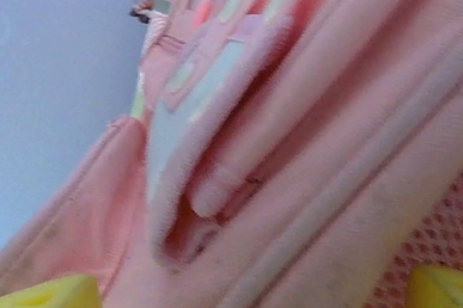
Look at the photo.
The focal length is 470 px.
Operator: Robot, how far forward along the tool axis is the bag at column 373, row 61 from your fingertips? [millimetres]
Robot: 20 millimetres
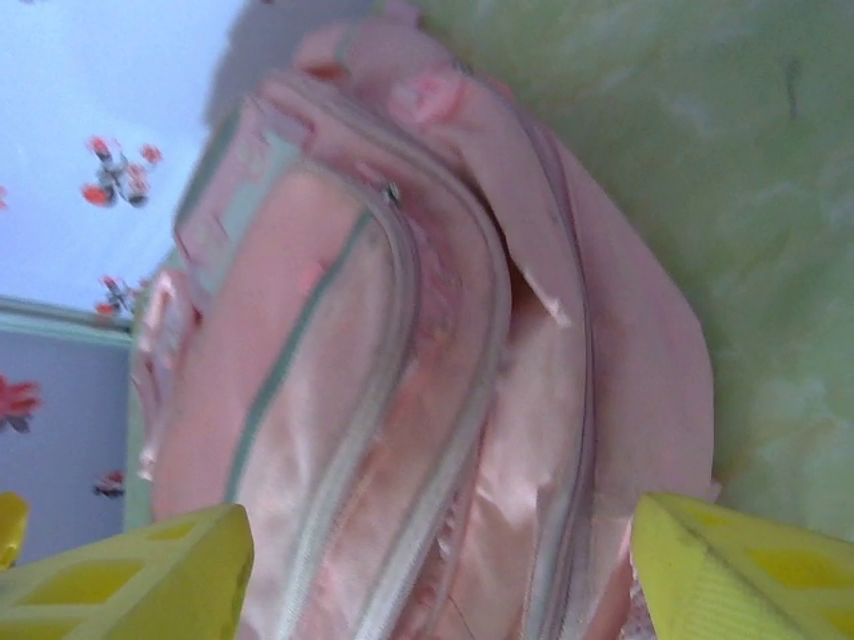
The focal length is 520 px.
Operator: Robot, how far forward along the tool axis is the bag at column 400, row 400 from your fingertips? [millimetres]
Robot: 91 millimetres
